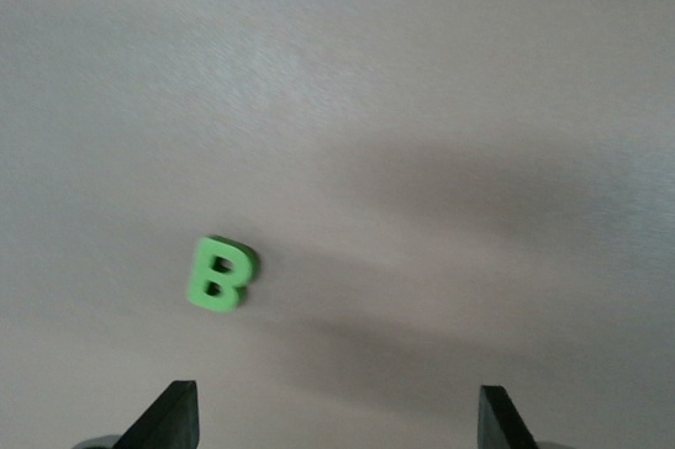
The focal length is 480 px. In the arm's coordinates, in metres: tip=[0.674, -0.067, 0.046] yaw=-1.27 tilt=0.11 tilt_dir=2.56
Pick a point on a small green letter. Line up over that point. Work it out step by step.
Small green letter: at (226, 264)
Going straight down, the gripper lands at: (355, 348)
Offset right in the picture ≈ -0.056 m
Offset up in the picture ≈ 0.038 m
Picture right, in the arm's axes = (cos(yaw), sin(yaw)) = (cos(-1.27), sin(-1.27)) = (0.296, -0.955)
Picture up, in the arm's axes = (-sin(yaw), cos(yaw)) = (0.955, 0.296)
Move = offset right × picture right + offset up × picture up = -0.056 × (0.296, -0.955) + 0.038 × (0.955, 0.296) = (0.020, 0.065) m
New position = tip + move = (0.674, -0.067) + (0.020, 0.065) = (0.694, -0.002) m
Length of the move = √(0.020² + 0.065²) = 0.068 m
Lined up already (within 0.02 m)? 0.068 ≥ 0.02, so no
